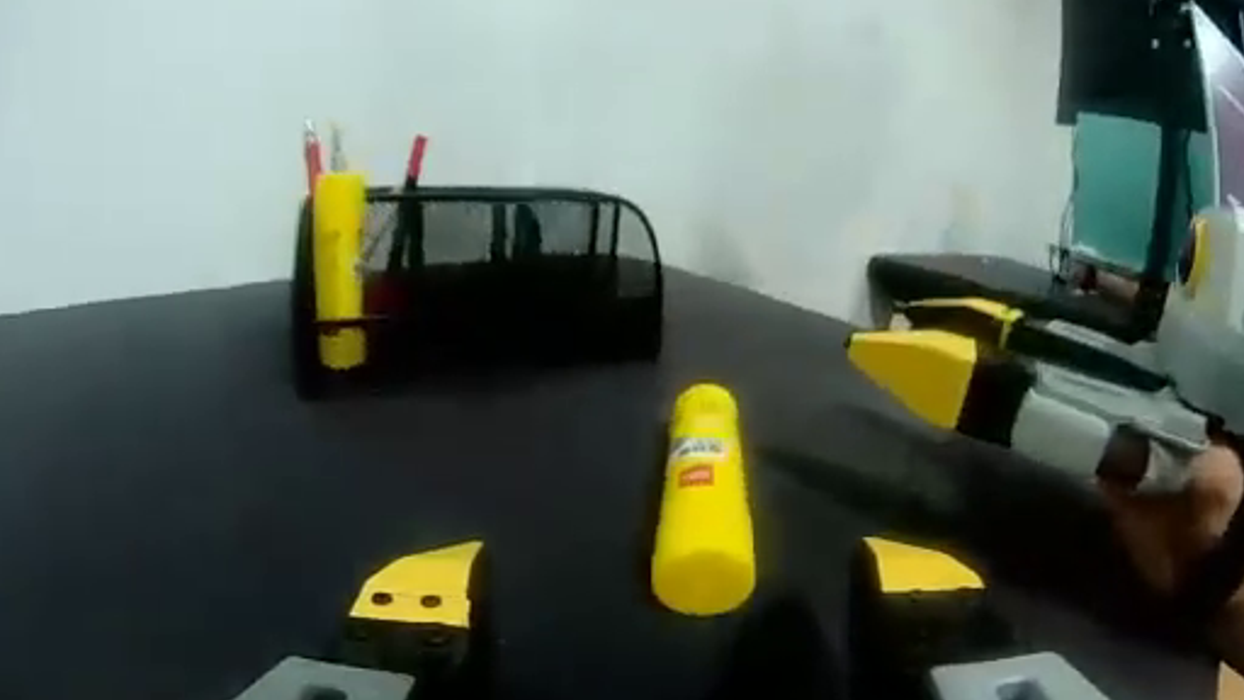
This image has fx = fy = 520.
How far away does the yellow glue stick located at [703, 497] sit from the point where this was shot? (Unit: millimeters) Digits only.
150
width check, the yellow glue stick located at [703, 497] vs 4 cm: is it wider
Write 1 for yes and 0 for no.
0
